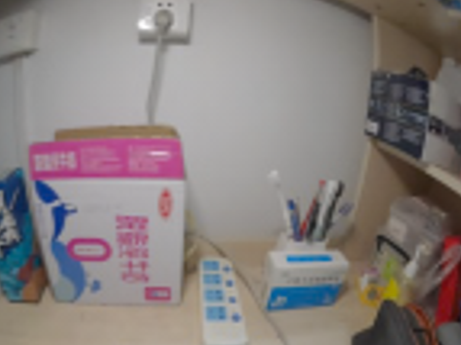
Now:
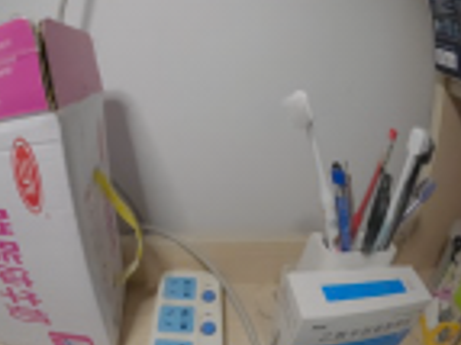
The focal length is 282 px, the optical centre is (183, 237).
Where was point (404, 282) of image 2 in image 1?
[332, 256]
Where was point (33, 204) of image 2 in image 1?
[165, 216]
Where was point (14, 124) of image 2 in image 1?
[165, 181]
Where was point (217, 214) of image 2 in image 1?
[226, 226]
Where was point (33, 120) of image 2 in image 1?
[175, 182]
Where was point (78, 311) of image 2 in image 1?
[169, 271]
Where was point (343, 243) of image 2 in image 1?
[296, 237]
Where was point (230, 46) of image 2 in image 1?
[239, 129]
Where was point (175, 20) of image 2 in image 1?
[209, 111]
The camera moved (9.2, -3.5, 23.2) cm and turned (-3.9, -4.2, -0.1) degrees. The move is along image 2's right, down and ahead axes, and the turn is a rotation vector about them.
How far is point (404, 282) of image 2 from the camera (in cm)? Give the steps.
Same point in image 1: (332, 256)
Lens distortion: too large to triangulate
Depth by eye ≈ 19.4 cm
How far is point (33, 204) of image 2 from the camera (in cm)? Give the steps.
Same point in image 1: (165, 216)
Lens distortion: too large to triangulate
Depth by eye ≈ 15.2 cm
